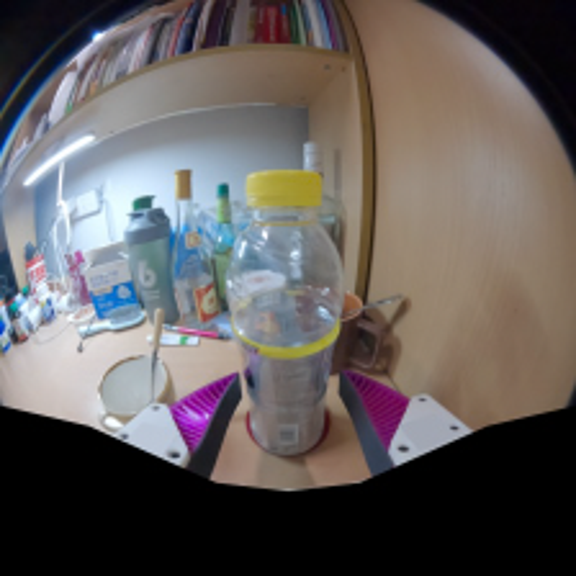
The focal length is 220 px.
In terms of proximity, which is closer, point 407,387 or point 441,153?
point 441,153

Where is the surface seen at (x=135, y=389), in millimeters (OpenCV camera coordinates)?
(-180, 120, 193)

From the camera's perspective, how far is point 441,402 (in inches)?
6.87

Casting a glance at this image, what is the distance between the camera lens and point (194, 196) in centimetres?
54.5

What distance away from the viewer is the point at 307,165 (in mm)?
324

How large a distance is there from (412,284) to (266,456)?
0.810ft

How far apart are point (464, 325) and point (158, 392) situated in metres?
0.320

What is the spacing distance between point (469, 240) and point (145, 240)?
44.2 centimetres

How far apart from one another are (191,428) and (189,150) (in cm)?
64.9

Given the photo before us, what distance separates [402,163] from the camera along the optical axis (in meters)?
0.209

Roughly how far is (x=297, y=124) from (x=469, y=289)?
0.585m

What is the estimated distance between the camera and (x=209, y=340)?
1.203 feet

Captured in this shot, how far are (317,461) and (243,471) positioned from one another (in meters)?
0.076

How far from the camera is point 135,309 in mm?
408

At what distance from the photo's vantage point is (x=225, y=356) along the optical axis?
0.332 metres

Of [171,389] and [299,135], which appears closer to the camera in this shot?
[171,389]

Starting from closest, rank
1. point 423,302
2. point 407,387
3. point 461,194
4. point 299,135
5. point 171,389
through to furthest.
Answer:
point 461,194 → point 171,389 → point 423,302 → point 407,387 → point 299,135

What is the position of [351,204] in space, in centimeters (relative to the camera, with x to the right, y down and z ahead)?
(9.1, -12.1, 30.7)

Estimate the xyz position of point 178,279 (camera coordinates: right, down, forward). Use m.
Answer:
(-0.194, -0.014, 0.360)

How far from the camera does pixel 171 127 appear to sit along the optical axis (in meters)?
0.450

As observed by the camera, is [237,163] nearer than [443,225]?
No

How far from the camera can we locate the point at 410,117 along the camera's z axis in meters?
0.165

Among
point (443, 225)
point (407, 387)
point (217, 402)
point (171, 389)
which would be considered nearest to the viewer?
point (217, 402)
